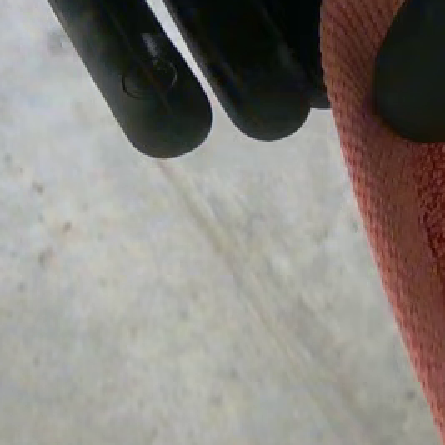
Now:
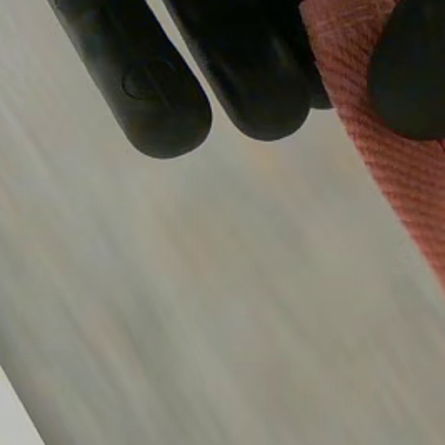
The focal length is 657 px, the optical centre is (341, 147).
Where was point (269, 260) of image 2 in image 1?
out of view
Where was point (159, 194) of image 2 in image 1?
out of view
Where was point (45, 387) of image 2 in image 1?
out of view
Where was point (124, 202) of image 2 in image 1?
out of view
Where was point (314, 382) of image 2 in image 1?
out of view
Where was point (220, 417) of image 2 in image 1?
out of view
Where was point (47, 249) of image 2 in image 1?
out of view
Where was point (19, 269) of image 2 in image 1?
out of view
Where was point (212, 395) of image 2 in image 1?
out of view
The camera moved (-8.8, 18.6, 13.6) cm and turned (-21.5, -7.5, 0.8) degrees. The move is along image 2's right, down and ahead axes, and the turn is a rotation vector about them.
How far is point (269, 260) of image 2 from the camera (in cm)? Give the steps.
In image 1: out of view, so can't triangulate
Depth ≈ 53.9 cm
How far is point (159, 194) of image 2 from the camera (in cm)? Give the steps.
In image 1: out of view, so can't triangulate
Depth ≈ 54.9 cm
